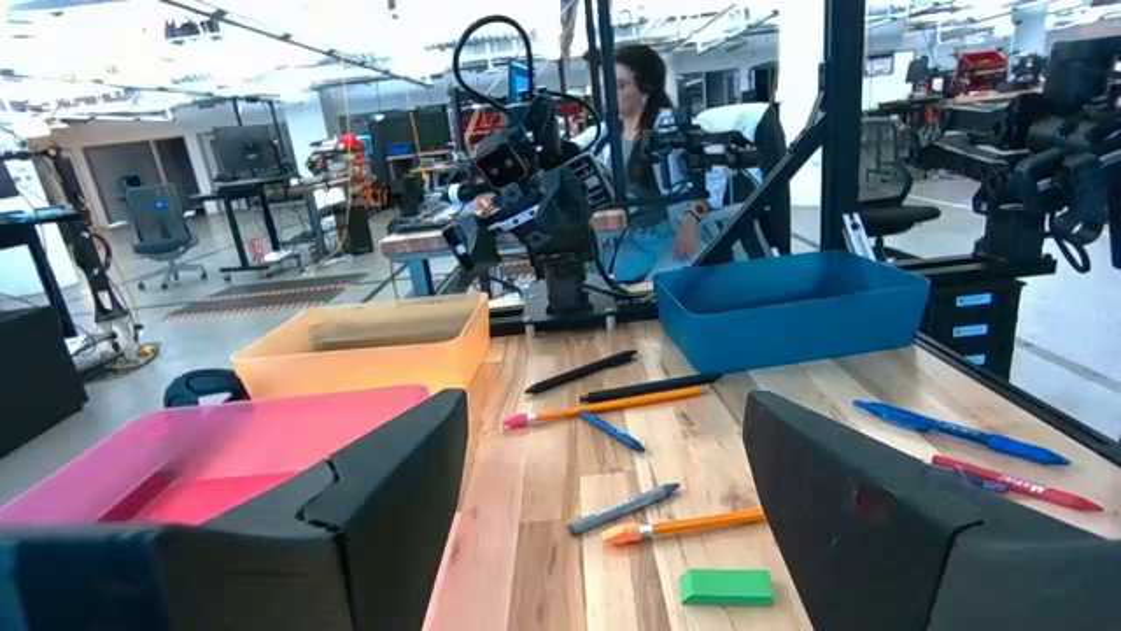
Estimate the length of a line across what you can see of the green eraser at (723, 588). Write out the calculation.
Physical size ≈ 4.9 cm
Edge pixels: (680, 588), (771, 588)
Apparent size = 771 − 680 = 91 px
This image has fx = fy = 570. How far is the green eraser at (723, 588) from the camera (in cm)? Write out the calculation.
Depth = focal length × physical size / apparent size = 570 × 4.9 / 91 = 30.7 cm
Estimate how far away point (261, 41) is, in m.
4.05
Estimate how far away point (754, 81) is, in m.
3.98
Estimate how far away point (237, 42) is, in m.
4.03
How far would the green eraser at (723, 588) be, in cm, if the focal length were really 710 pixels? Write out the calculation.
Depth = focal length × physical size / apparent size = 710 × 4.9 / 91 = 38.2 cm
